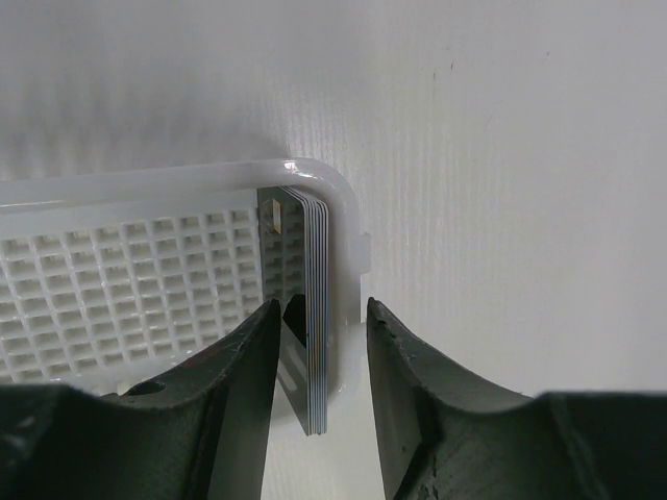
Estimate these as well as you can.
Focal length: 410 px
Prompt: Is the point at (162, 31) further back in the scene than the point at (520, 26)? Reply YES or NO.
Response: NO

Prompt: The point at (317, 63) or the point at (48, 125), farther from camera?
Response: The point at (317, 63)

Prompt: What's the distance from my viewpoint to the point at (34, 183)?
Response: 0.137 metres

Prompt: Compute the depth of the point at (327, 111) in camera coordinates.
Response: 0.162 metres

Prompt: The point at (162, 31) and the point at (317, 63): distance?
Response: 0.055 metres

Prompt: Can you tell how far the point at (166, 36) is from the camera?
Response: 0.135 metres

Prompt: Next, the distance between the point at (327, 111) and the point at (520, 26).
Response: 0.097 metres

